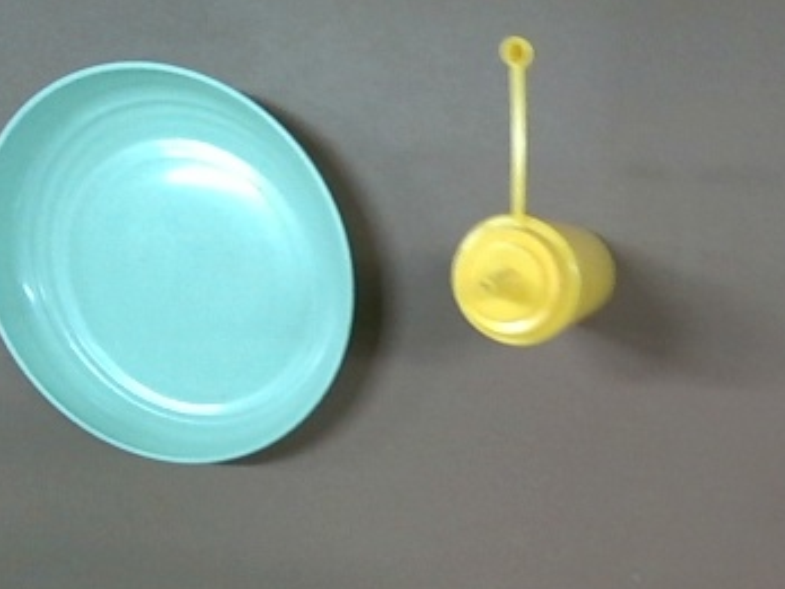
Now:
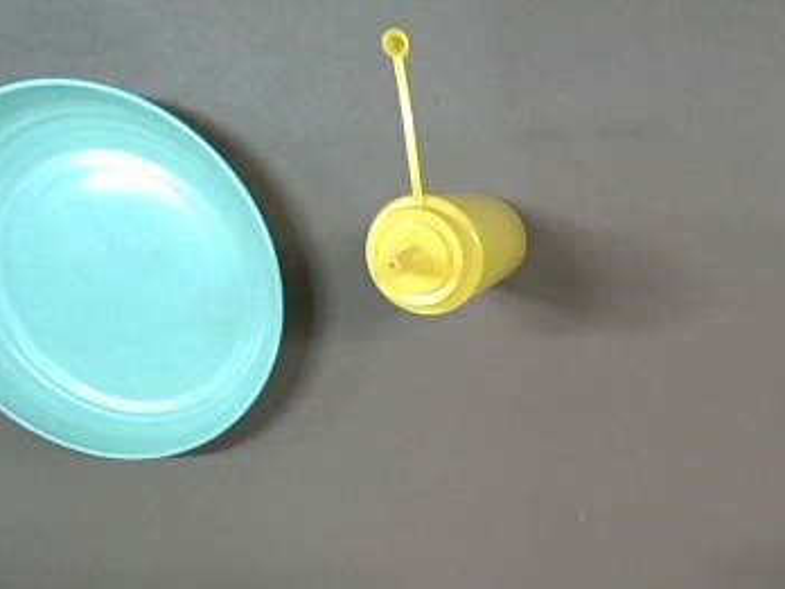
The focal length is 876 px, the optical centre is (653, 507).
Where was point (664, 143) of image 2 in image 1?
[772, 193]
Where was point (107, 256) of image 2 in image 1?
[176, 248]
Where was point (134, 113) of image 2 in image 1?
[226, 106]
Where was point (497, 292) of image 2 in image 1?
[578, 329]
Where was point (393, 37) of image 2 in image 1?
[514, 45]
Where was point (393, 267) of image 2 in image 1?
[485, 288]
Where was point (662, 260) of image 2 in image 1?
[755, 315]
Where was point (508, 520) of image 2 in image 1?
[556, 571]
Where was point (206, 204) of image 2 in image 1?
[286, 206]
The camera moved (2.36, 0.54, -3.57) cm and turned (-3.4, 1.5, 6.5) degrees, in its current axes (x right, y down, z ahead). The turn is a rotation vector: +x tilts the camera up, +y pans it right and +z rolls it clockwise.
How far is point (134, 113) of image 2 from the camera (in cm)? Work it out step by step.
Same point in image 1: (226, 106)
Lens distortion: small
Without the rotation = (226, 106) rotated by (3.4, -1.5, -6.5) degrees = (137, 90)
Shift in y = 90 - 113 = -23 px
Pixels from centre = 90 - 507 = -417 px
Depth = (focal length · move down - pixels from centre · move ahead) / shift = (876 · 0.54 - (-417) · (-3.57)) / (-23) = (473.04 - 1488.69) / (-23) = -1015.65 / (-23) = 44.2 cm
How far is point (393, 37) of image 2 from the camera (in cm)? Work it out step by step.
Same point in image 1: (514, 45)
Lens distortion: small
Without the rotation = (514, 45) rotated by (3.4, -1.5, -6.5) degrees = (429, -5)
Shift in y = -5 - 37 = -42 px
Pixels from centre = -5 - 507 = -512 px
Depth = (focal length · move down - pixels from centre · move ahead) / shift = (876 · 0.54 - (-512) · (-3.57)) / (-42) = (473.04 - 1827.84) / (-42) = -1354.8 / (-42) = 32.3 cm
